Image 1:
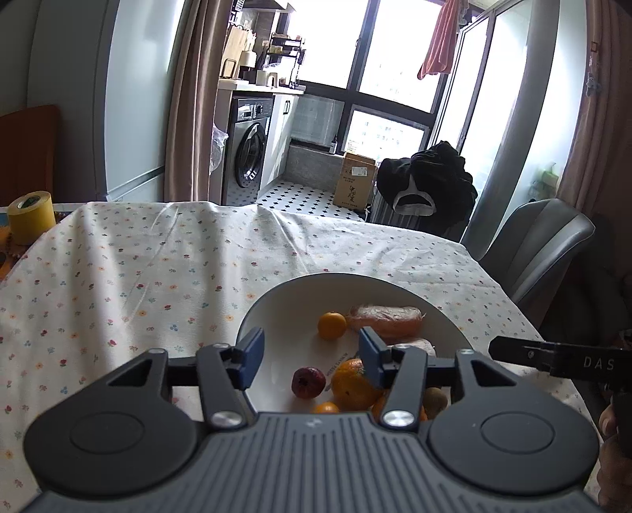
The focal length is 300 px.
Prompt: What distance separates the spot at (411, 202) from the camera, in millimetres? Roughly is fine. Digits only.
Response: 1147

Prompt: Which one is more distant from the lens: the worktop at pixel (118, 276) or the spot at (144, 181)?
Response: spot at (144, 181)

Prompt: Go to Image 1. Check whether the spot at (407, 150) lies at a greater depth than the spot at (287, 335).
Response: yes

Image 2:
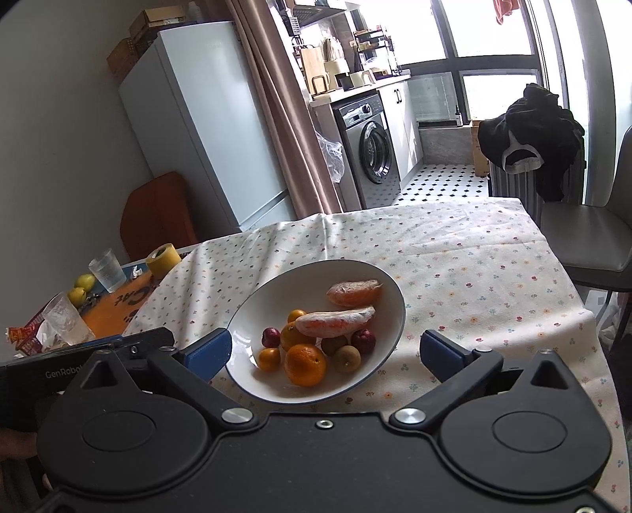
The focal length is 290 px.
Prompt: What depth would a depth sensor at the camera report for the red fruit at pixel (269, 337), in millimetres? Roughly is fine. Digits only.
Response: 321

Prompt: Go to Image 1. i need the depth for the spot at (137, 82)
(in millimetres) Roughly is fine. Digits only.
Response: 664

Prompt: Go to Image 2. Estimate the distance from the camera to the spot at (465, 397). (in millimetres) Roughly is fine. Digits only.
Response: 64

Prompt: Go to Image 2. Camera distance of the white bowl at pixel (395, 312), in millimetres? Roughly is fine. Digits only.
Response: 288

